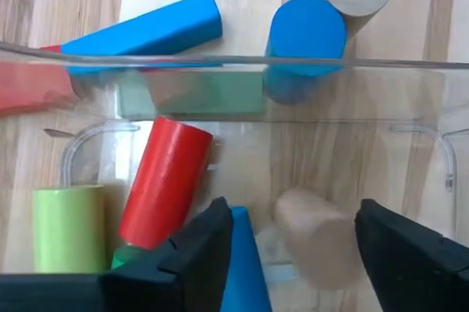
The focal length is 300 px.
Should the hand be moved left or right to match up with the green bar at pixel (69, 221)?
left
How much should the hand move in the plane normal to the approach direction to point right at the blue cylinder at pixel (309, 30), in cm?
right by 0.6 and up by 6.4
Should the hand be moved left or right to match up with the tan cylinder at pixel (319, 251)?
right
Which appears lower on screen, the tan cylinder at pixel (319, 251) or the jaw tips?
the tan cylinder at pixel (319, 251)
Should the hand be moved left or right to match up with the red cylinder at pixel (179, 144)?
left
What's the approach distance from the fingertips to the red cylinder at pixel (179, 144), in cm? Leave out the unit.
3.4
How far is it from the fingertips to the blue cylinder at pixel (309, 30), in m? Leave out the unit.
0.070
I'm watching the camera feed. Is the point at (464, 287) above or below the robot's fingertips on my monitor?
below
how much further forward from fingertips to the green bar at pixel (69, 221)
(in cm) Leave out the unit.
1.7
